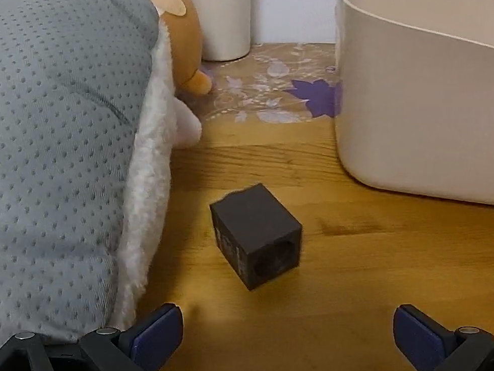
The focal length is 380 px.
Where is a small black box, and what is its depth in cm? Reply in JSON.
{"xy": [257, 236], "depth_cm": 18.1}
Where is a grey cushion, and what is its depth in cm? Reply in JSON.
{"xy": [16, 92], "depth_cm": 11.0}
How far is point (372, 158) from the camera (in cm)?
22.7
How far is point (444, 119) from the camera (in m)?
0.19
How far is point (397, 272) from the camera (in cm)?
20.7
